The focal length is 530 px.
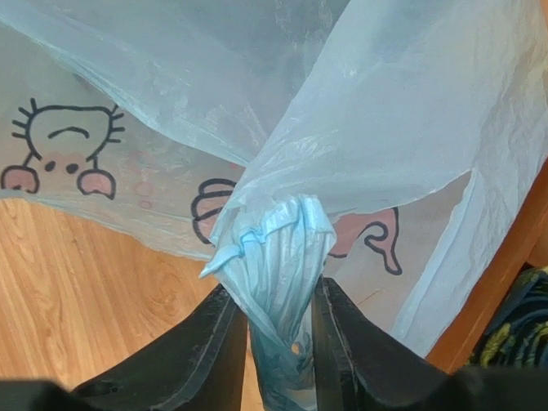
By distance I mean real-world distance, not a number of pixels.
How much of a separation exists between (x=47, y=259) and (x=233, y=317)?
312 mm

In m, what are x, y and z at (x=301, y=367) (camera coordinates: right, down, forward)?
(0.007, 0.040, 0.129)

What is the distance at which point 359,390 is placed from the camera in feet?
0.23

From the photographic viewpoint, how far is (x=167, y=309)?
37.6 centimetres

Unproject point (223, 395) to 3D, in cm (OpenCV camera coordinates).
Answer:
(-0.9, 3.4, 9.2)

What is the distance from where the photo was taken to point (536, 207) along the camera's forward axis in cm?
34.2

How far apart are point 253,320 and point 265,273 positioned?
12 mm

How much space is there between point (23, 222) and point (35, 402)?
0.39 metres

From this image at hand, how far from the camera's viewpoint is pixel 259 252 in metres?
0.13

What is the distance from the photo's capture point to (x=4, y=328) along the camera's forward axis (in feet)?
1.24

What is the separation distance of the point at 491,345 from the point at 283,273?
0.24m

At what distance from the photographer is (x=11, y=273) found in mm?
382

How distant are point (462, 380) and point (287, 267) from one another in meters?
0.09

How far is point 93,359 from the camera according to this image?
37.4 cm

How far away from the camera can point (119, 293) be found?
14.87 inches

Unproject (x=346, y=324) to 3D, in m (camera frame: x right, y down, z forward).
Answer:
(0.014, 0.023, 0.102)

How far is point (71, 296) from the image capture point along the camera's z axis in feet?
1.24

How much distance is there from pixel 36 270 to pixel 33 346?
54mm
